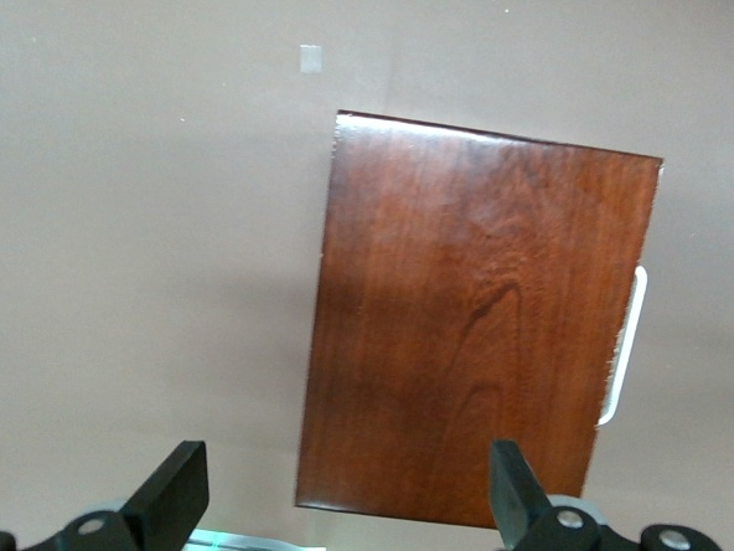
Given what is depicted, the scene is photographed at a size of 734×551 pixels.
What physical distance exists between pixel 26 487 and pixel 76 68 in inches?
21.78

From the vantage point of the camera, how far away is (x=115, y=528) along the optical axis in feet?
0.350

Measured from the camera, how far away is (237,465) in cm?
65.2

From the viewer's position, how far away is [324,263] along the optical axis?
38.6 cm

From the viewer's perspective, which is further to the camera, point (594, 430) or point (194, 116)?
point (194, 116)

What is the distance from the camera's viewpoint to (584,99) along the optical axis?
0.555 meters

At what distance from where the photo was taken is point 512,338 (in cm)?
39.5

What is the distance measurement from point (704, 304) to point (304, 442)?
1.746 feet

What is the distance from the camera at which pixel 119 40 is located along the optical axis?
1.808 ft

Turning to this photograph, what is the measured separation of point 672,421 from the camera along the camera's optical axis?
63.2 centimetres

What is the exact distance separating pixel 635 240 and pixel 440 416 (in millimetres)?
215

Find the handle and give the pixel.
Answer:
(626, 345)

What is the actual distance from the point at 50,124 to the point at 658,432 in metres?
0.864

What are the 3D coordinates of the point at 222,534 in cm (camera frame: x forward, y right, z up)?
(67.3, -20.2, -36.2)

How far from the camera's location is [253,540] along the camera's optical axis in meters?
0.678

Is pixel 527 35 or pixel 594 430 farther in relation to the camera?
pixel 527 35

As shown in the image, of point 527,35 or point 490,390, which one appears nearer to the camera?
point 490,390

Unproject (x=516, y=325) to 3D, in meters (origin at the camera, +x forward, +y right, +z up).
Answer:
(0.393, 0.123, -0.041)
